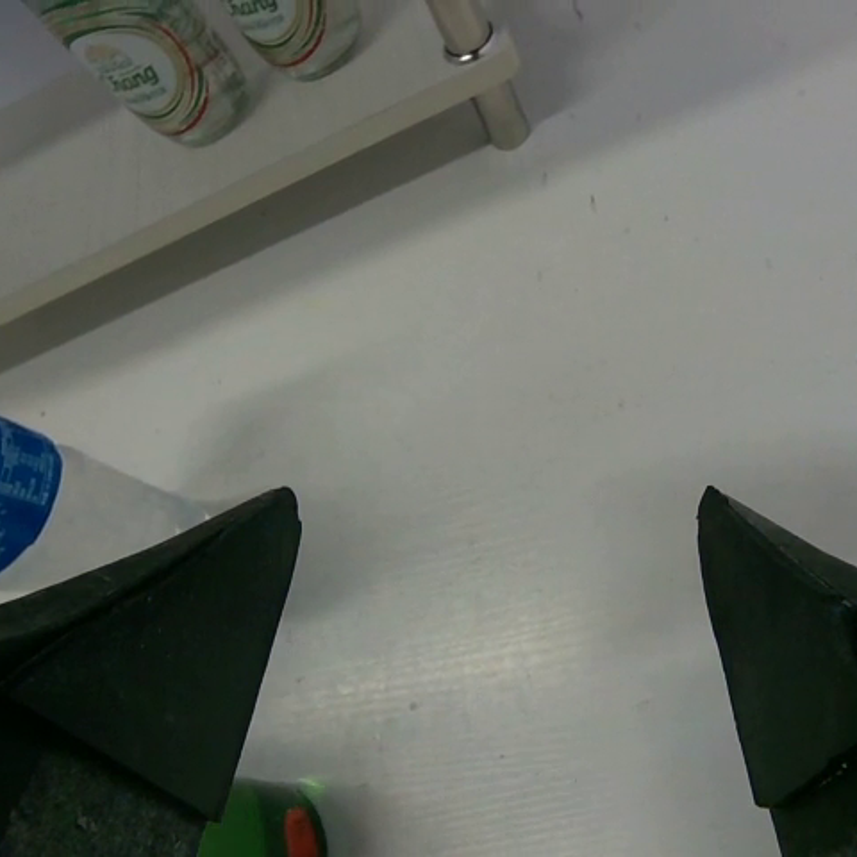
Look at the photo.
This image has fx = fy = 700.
The gap from the gripper tips to the shelf leg at (466, 31) is around twenty-nine centimetres.
Relative to my fingers, the bottle at (304, 36) is on my left.
The image puts the bottle at (304, 36) at a depth of thirty-six centimetres.
